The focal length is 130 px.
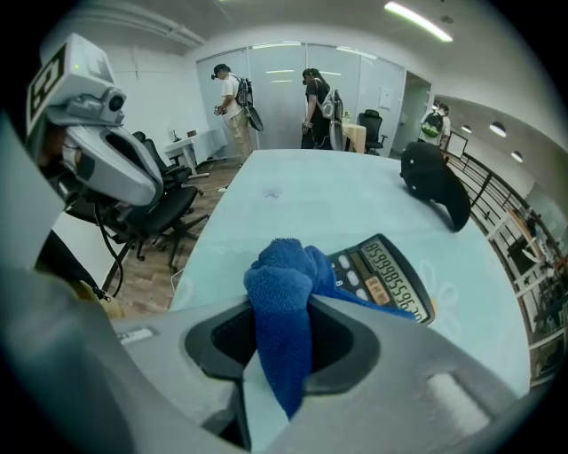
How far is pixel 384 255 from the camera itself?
122 mm

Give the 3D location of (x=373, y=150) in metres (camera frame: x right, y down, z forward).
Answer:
(1.943, -1.701, 2.410)

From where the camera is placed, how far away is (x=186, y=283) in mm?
147

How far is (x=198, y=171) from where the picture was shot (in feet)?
7.733

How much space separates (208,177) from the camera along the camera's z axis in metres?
2.090

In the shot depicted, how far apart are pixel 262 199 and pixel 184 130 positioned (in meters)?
2.784

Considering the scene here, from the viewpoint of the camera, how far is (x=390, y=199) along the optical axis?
262mm

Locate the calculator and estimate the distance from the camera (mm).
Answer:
(382, 274), 114 mm

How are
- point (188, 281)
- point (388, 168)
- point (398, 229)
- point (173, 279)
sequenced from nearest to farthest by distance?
1. point (188, 281)
2. point (398, 229)
3. point (388, 168)
4. point (173, 279)

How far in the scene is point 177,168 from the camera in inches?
36.22

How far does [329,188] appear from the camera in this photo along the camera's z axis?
288 millimetres

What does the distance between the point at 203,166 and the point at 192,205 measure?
1.552 meters

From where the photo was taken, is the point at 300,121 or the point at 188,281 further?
the point at 300,121

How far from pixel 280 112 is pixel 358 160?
2571 millimetres

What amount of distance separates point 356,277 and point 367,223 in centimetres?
12.9

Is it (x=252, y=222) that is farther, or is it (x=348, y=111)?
(x=348, y=111)

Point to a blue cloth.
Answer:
(282, 292)

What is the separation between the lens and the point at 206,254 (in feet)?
0.581

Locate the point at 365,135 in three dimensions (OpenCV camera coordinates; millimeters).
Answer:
(1265, -1460, 1690)
